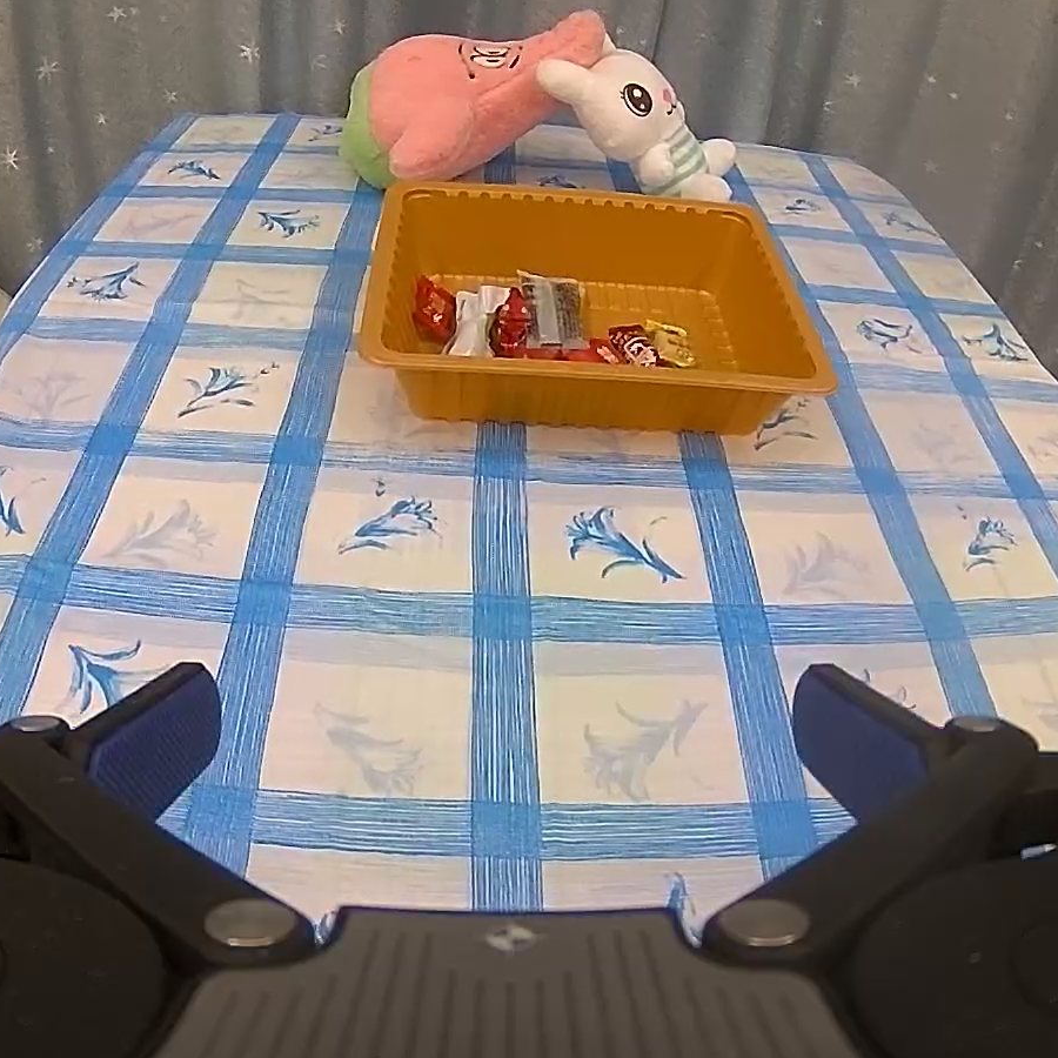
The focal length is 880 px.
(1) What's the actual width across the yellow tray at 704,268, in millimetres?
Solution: Approx. 271 millimetres.
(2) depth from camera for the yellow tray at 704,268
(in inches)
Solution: Approx. 24.8 inches.
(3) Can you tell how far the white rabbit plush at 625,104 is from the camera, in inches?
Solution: Approx. 26.0 inches.
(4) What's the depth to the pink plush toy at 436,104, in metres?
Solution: Approx. 0.668 metres.
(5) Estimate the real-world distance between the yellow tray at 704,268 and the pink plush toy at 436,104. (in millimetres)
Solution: Approx. 253 millimetres.
